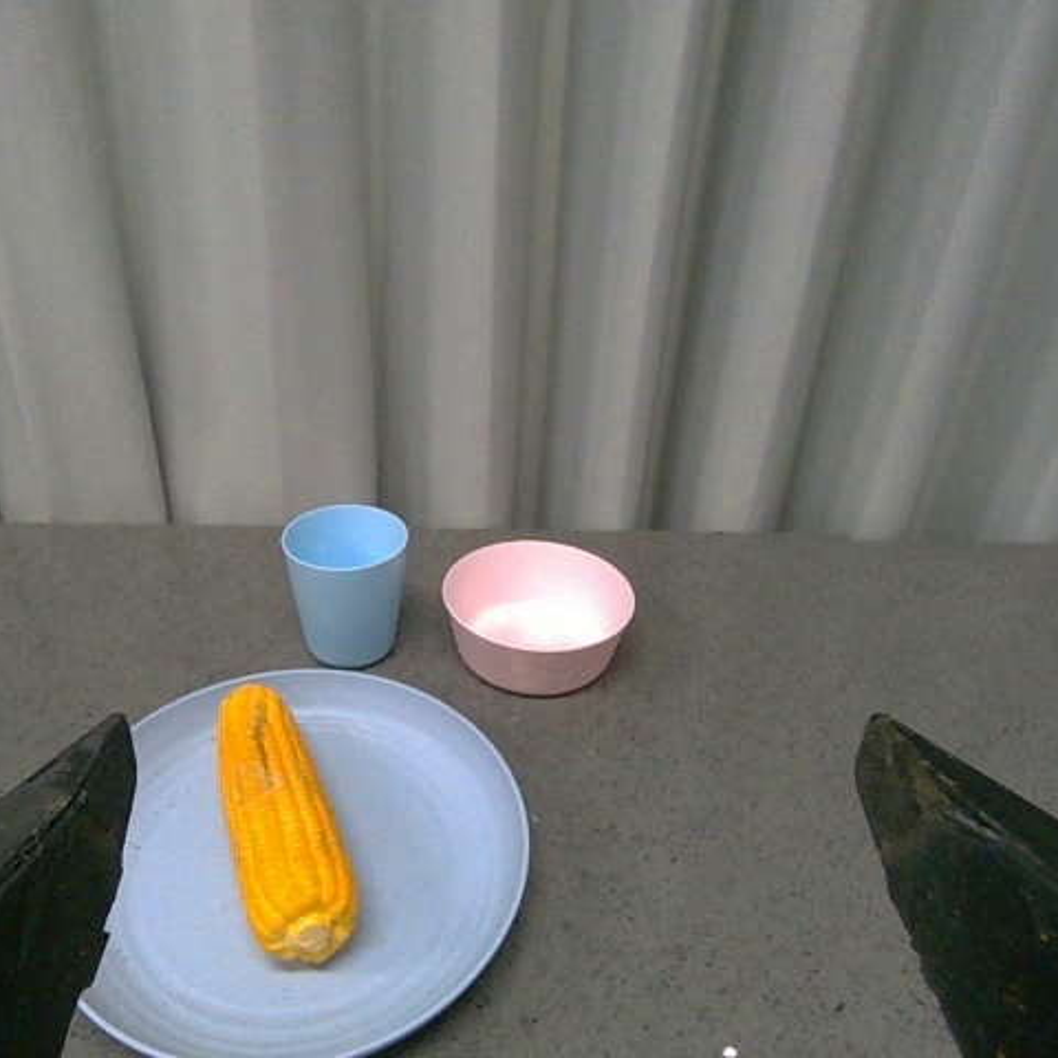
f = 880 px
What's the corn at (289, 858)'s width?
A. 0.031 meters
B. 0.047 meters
B
